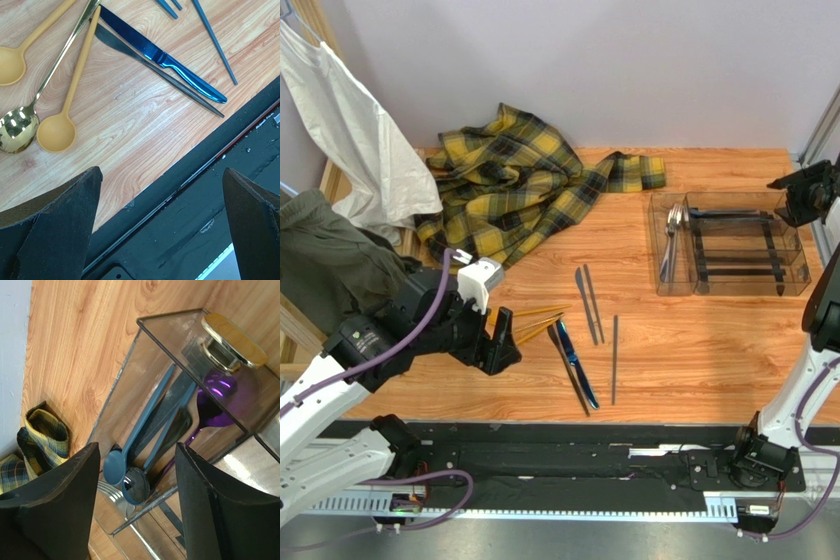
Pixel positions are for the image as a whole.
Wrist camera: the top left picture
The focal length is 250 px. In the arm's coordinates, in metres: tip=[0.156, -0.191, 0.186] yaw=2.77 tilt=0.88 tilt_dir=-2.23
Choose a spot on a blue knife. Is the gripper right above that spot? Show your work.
Blue knife: pixel (162, 55)
Spot straight below the gripper: (117, 150)
Gap right in the picture ~ 0.055 m
Gap up in the picture ~ 0.122 m
Picture right, in the arm's axes = (cos(yaw), sin(yaw)) = (cos(2.77), sin(2.77)) = (-0.932, 0.363)
Picture up, in the arm's axes = (-sin(yaw), cos(yaw)) = (-0.363, -0.932)
Move = gap right * picture right + gap up * picture up = 0.055 * (-0.932, 0.363) + 0.122 * (-0.363, -0.932) = (-0.096, -0.094) m
Target = tip + move = (0.156, -0.191) + (-0.096, -0.094) = (0.060, -0.285) m
Length of the move = sqrt((-0.096)**2 + (-0.094)**2) = 0.134 m
Lined up (within 0.02 m)? 0.134 >= 0.02, so no
